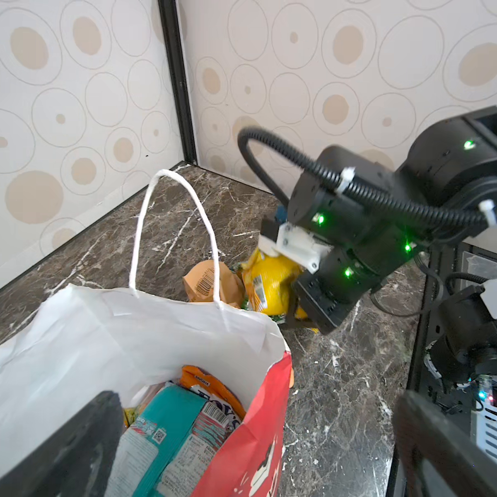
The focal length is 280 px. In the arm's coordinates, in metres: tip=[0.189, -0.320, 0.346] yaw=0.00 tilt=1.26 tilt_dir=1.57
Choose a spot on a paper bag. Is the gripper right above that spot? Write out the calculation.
Paper bag: pixel (251, 430)
Going straight down, the gripper lands at: (255, 473)
Offset right in the image: about -0.003 m
Offset up in the image: about 0.017 m
Image right, in the arm's axes = (cos(yaw), sin(yaw)) = (cos(0.00), sin(0.00)) = (1.000, 0.000)
Image up, in the arm's axes = (-sin(yaw), cos(yaw)) = (0.000, 1.000)
Move = offset right * image right + offset up * image up = -0.003 * (1.000, 0.000) + 0.017 * (0.000, 1.000) = (-0.003, 0.017) m
Target = tip + move = (0.189, -0.320) + (-0.003, 0.017) = (0.186, -0.303) m
Length of the move = sqrt((-0.003)^2 + 0.017^2) = 0.017 m
Lined up (within 0.02 m)? 0.017 < 0.02, so yes
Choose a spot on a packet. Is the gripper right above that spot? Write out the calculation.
Packet: pixel (270, 280)
Going straight down, the gripper lands at: (255, 473)
Offset right in the image: about 0.020 m
Offset up in the image: about 0.193 m
Image right, in the arm's axes = (cos(yaw), sin(yaw)) = (cos(0.00), sin(0.00)) = (1.000, 0.000)
Image up, in the arm's axes = (-sin(yaw), cos(yaw)) = (0.000, 1.000)
Move = offset right * image right + offset up * image up = 0.020 * (1.000, 0.000) + 0.193 * (0.000, 1.000) = (0.020, 0.193) m
Target = tip + move = (0.189, -0.320) + (0.020, 0.193) = (0.209, -0.127) m
Length of the move = sqrt(0.020^2 + 0.193^2) = 0.194 m
Lined up (within 0.02 m)? 0.194 >= 0.02, so no
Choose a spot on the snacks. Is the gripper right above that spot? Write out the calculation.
Snacks: pixel (165, 425)
Going straight down, the gripper lands at: (255, 473)
Offset right in the image: about -0.106 m
Offset up in the image: about 0.069 m
Image right, in the arm's axes = (cos(yaw), sin(yaw)) = (cos(0.00), sin(0.00)) = (1.000, 0.000)
Image up, in the arm's axes = (-sin(yaw), cos(yaw)) = (0.000, 1.000)
Move = offset right * image right + offset up * image up = -0.106 * (1.000, 0.000) + 0.069 * (0.000, 1.000) = (-0.106, 0.069) m
Target = tip + move = (0.189, -0.320) + (-0.106, 0.069) = (0.083, -0.251) m
Length of the move = sqrt((-0.106)^2 + 0.069^2) = 0.126 m
Lined up (within 0.02 m)? 0.126 >= 0.02, so no
